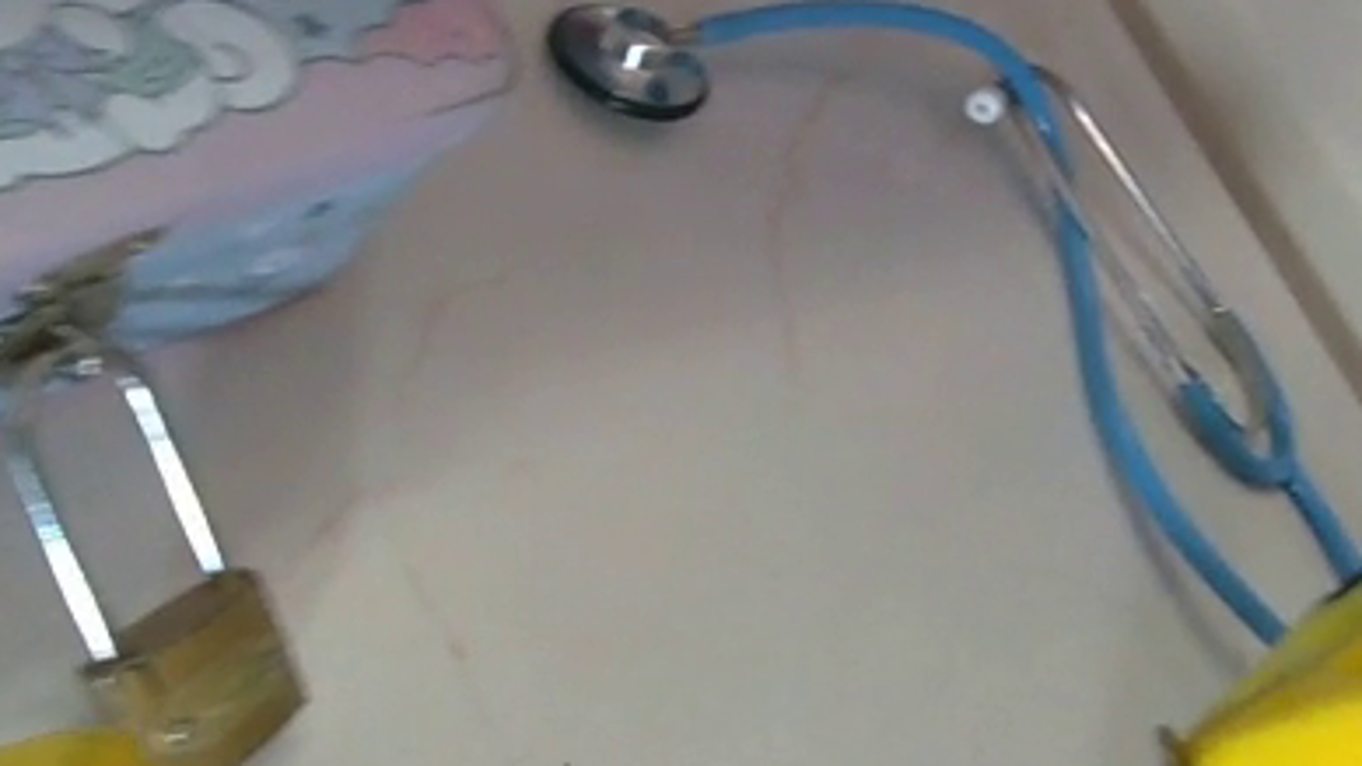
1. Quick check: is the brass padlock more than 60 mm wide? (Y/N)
N
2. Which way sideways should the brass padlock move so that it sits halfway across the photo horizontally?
right
